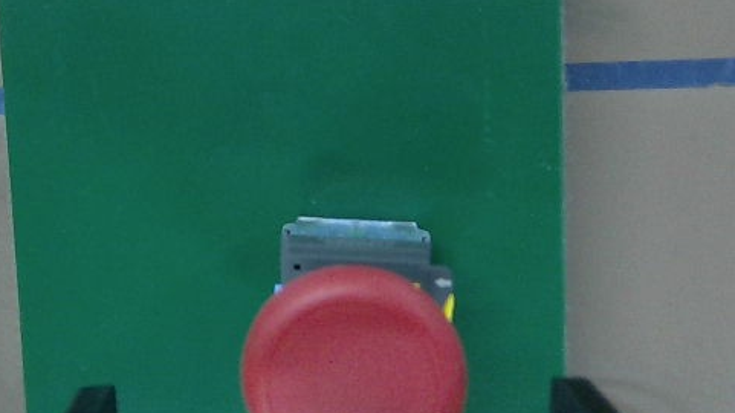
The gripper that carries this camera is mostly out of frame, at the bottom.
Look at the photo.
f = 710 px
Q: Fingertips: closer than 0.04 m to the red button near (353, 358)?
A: Yes
